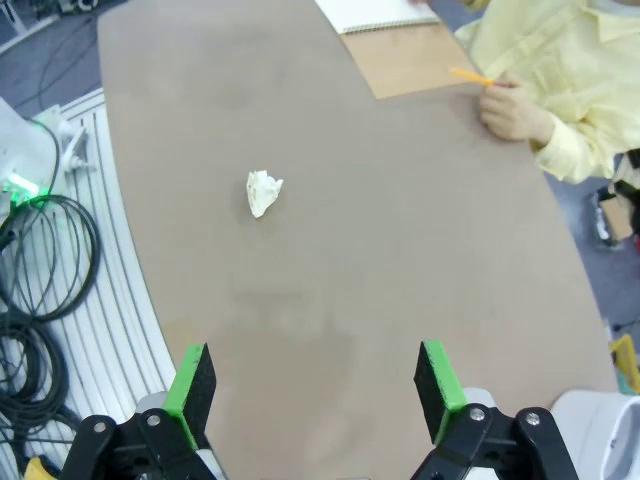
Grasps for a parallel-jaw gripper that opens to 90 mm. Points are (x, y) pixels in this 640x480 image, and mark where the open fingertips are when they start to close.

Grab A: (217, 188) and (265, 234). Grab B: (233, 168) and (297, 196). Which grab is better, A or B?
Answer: B

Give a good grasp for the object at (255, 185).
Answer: [[250, 164], [284, 207]]

